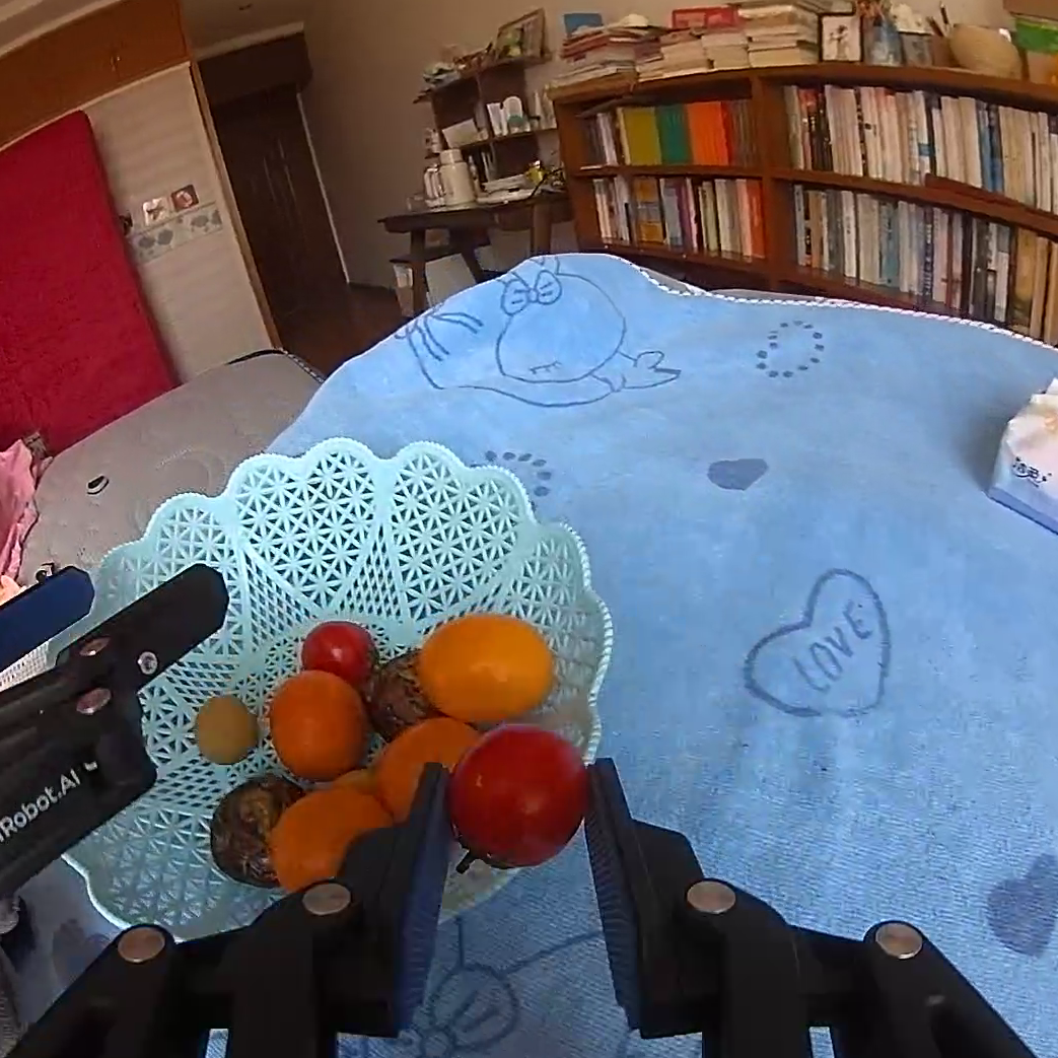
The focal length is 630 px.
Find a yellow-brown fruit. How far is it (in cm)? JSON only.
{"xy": [227, 727], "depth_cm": 21.4}
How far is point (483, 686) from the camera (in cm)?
19.1
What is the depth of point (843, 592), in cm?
24.1
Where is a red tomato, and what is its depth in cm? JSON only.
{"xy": [518, 793], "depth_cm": 10.7}
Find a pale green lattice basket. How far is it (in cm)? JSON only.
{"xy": [340, 519], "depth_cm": 26.5}
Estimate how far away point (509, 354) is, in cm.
38.6
